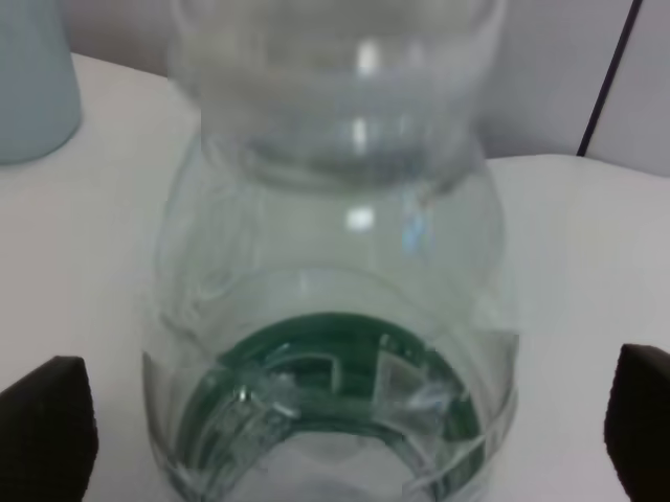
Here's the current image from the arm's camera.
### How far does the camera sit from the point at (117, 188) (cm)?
about 30.1 cm

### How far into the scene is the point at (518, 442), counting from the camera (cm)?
about 20.6 cm

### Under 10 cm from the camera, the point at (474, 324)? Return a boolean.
false

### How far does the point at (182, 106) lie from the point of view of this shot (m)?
about 0.362 m

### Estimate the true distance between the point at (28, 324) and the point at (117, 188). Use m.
about 0.088 m

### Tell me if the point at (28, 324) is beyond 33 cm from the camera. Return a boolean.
false

